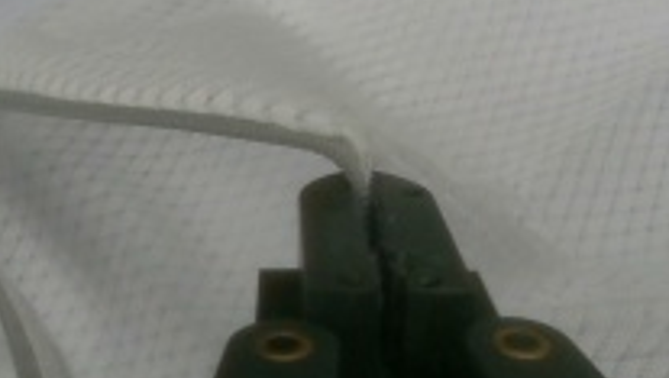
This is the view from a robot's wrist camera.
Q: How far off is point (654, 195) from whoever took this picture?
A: Roughly 215 mm.
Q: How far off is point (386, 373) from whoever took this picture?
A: Roughly 82 mm.
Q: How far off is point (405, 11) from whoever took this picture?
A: Roughly 240 mm.
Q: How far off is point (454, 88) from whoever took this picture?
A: Roughly 229 mm.
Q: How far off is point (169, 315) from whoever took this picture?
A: Roughly 194 mm.
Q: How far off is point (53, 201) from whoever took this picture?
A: Roughly 198 mm.
